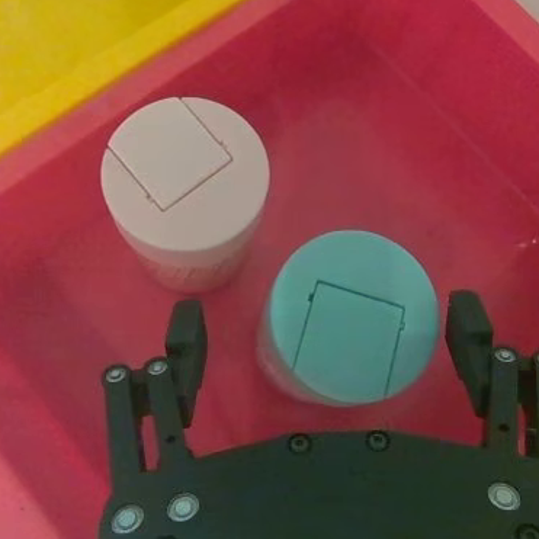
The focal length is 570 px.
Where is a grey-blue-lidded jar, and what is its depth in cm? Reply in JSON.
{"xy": [350, 320], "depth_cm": 16.4}
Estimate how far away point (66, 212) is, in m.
0.213
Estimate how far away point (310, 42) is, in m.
0.255
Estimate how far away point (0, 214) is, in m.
0.182
